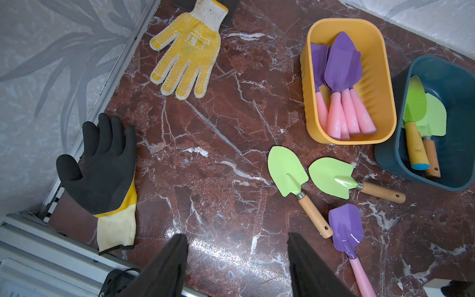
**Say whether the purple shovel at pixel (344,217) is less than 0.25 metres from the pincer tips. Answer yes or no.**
no

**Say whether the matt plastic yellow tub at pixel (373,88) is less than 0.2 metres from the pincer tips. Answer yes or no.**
no

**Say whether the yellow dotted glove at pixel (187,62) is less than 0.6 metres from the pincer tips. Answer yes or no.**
yes

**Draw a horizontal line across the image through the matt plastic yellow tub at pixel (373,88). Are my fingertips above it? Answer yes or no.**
no

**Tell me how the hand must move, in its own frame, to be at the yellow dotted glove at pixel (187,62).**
left 0.110 metres; up 0.079 metres; forward 0.350 metres

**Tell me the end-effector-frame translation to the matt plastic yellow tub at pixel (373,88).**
right 0.298 metres; up 0.033 metres; forward 0.315 metres

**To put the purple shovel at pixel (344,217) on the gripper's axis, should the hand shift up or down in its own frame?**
down

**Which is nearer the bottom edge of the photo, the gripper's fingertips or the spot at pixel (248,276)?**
the spot at pixel (248,276)

